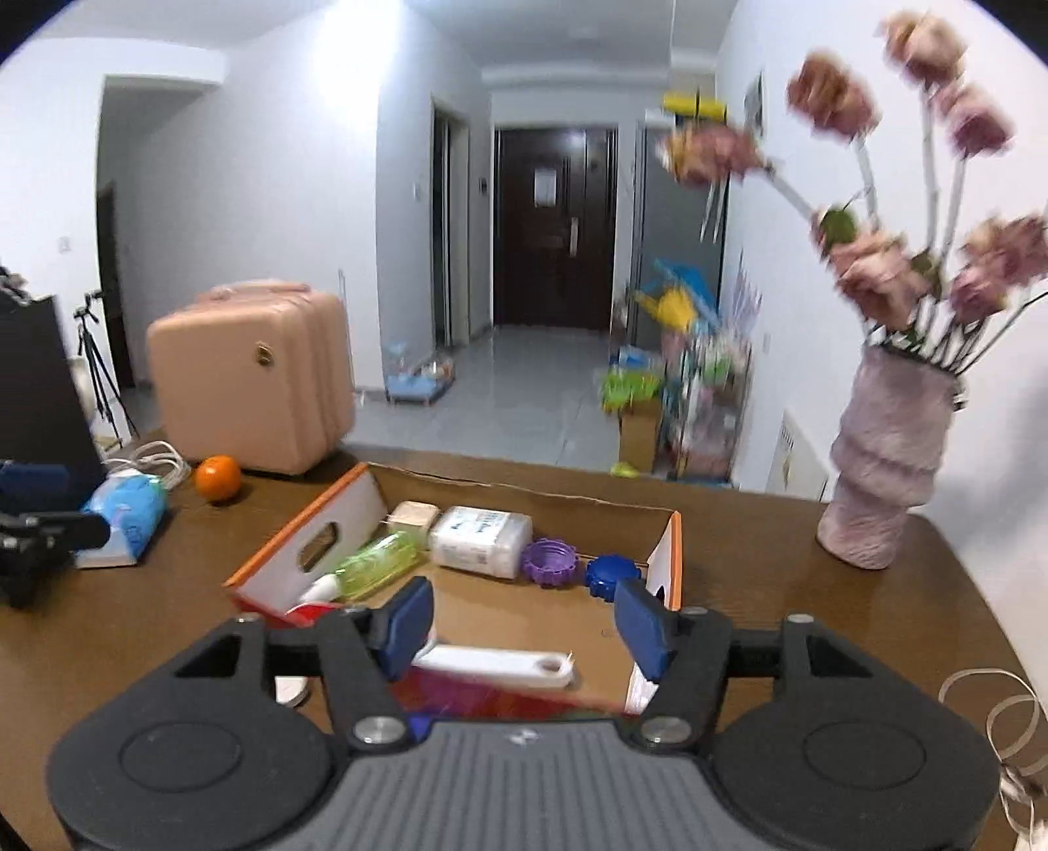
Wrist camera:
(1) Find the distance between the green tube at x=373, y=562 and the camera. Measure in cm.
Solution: 42.8 cm
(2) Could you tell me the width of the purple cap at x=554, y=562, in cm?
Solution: 5.4 cm
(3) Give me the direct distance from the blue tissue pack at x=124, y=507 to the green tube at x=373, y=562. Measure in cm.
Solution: 34.0 cm
